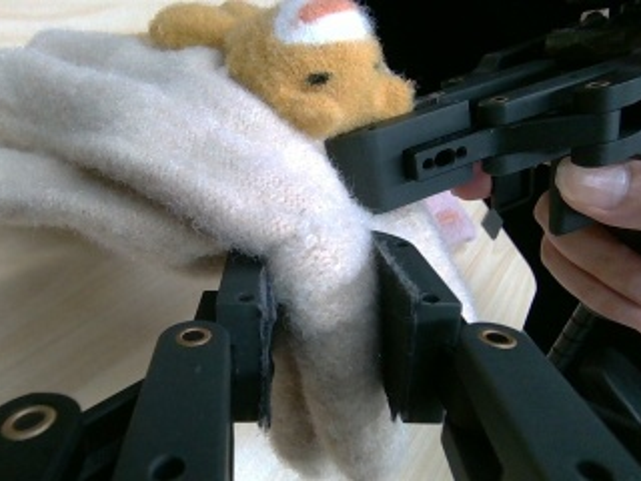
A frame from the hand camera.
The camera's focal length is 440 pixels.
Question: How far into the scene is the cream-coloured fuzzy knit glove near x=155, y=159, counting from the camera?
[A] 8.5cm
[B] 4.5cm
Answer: [A] 8.5cm

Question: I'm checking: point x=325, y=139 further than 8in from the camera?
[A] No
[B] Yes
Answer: [A] No

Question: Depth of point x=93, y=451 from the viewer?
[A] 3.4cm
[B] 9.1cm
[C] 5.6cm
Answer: [C] 5.6cm

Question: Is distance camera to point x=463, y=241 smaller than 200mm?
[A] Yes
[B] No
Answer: [B] No

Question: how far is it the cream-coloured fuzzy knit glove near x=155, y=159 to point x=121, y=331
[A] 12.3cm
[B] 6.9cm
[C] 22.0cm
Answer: [A] 12.3cm

